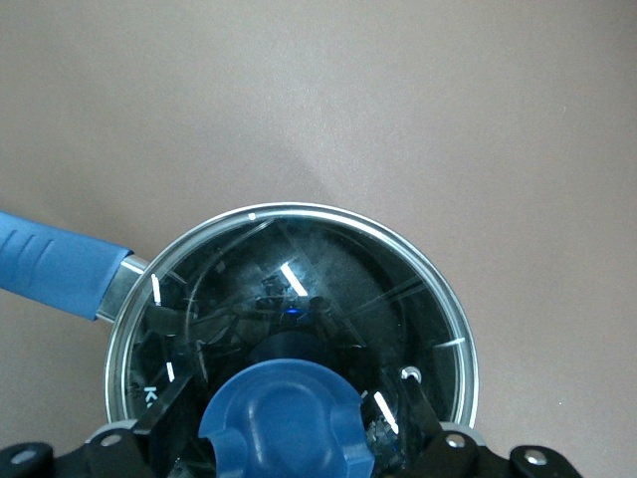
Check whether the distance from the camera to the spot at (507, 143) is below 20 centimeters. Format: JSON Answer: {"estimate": false}
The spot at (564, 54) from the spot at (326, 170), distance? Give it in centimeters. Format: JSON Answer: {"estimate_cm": 17.7}
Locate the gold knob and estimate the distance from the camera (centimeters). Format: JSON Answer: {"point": null, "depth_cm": null}
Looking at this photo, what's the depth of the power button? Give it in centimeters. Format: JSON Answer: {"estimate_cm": null}
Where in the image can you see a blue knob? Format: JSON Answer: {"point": [284, 423]}
